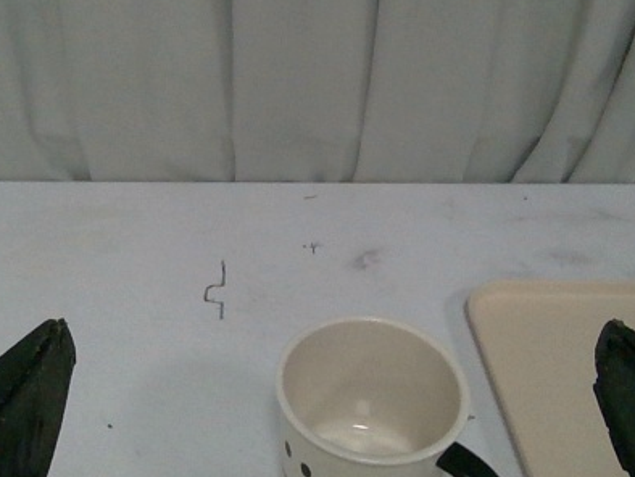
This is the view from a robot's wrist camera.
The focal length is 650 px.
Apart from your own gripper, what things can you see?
A mug, a tray, a tabletop and a curtain
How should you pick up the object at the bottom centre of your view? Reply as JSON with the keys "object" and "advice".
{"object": "mug", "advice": "Grip it gently by the handle or rim and keep it upright, as it may be breakable."}
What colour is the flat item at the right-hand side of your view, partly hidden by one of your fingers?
Beige
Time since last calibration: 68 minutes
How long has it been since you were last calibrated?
68 minutes
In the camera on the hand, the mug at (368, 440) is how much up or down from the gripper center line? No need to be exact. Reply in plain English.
Target offset 25 cm down.
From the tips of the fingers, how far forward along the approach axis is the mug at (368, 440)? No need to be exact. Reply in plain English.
18 cm from the fingertips.
